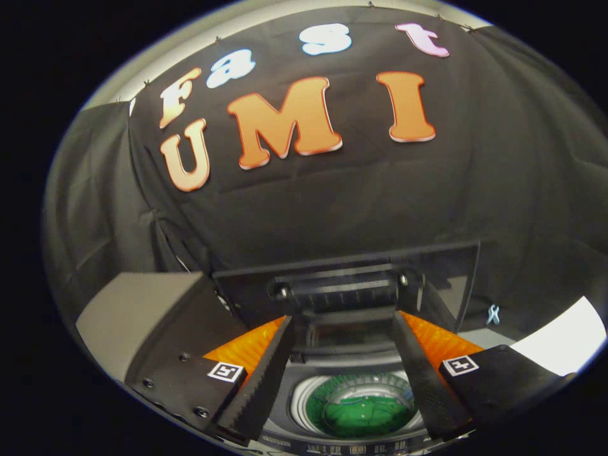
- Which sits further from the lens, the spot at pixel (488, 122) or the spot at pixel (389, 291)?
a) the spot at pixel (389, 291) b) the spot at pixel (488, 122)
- b)
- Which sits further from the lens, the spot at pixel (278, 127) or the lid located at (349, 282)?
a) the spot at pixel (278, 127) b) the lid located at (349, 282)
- a)
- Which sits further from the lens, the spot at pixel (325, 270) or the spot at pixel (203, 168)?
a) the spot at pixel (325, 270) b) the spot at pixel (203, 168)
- b)
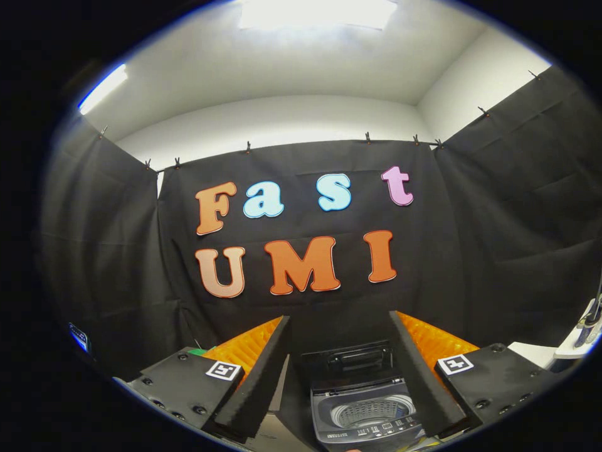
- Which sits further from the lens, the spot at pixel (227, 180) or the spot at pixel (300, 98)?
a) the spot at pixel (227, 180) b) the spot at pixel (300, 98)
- b)
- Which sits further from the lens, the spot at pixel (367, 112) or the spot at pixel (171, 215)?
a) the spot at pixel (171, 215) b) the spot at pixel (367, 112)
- b)
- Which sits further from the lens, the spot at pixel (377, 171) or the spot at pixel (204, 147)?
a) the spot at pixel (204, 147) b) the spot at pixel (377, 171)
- a)
